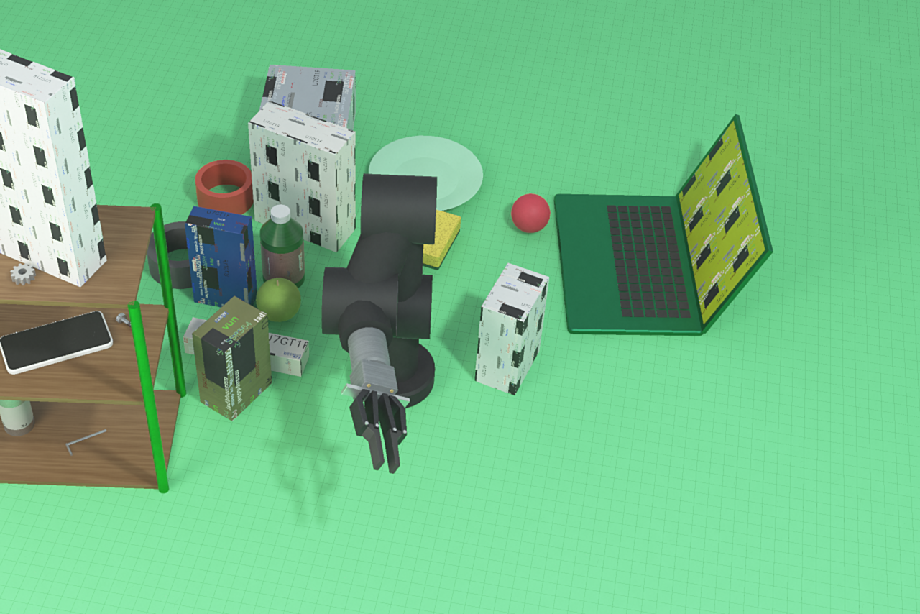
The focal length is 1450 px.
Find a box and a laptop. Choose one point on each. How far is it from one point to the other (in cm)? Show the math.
Box: at (511, 328), depth ≈ 211.7 cm
Laptop: at (664, 249), depth ≈ 243.9 cm
Difference across the image ≈ 29.9 cm
Depth difference = 243.9 - 211.7 = 32.2 cm
Total distance = √(difference across the image² + depth difference²) = √(29.9² + 32.2²) = 43.9 cm
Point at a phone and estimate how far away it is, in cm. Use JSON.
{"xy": [55, 342], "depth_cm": 197.5}
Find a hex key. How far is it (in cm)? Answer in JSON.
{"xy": [81, 439], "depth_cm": 210.5}
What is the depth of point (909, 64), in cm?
285.5
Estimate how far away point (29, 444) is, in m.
2.10
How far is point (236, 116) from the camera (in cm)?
264.0
